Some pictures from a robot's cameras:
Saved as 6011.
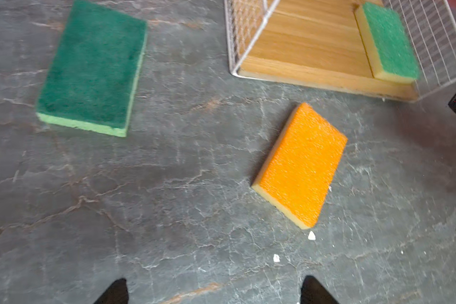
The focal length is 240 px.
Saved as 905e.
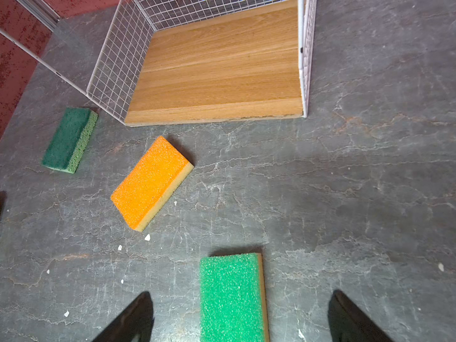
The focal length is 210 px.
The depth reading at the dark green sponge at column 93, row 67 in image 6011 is 21.5 centimeters.
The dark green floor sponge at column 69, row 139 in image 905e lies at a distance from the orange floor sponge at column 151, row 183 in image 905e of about 22.1 centimeters.
